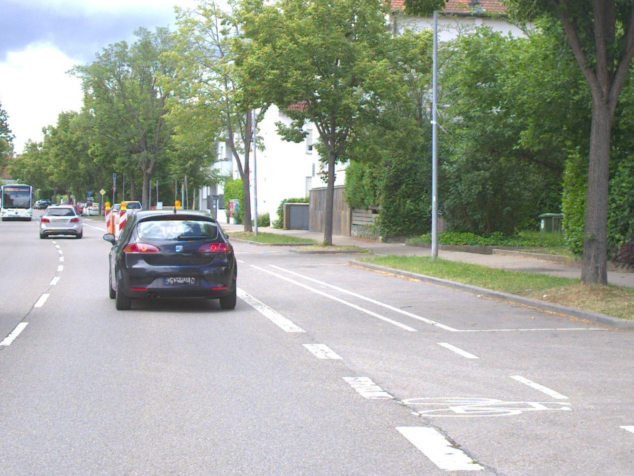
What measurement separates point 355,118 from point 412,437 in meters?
34.2

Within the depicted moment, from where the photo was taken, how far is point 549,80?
29024 millimetres

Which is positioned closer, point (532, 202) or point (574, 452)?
point (574, 452)

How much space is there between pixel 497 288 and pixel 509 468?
1642 cm

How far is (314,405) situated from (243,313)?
8.90m

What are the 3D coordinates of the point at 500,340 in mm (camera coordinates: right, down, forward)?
(2083, 1162, 16537)

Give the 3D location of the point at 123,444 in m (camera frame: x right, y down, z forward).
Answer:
(-1.26, 1.34, 9.46)

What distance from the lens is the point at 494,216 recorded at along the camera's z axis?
44.2m

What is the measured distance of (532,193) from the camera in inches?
1751

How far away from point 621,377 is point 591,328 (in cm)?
523

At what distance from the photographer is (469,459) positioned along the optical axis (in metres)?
8.82

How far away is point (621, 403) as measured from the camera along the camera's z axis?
1140 cm

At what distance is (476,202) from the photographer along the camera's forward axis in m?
44.5

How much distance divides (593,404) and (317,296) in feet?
44.7

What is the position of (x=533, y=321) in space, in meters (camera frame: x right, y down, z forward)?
(2.85, 1.09, 19.15)

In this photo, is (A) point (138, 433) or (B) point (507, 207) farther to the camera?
(B) point (507, 207)

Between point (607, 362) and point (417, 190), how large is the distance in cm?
3808

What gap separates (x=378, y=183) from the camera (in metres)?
53.8

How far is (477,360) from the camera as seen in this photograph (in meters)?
14.6

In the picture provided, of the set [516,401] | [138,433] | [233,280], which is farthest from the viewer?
[233,280]

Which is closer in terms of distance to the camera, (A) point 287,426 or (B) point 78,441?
(B) point 78,441

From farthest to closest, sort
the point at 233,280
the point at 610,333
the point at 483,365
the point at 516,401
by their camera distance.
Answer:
the point at 233,280 > the point at 610,333 > the point at 483,365 > the point at 516,401

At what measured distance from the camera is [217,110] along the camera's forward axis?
6452 centimetres
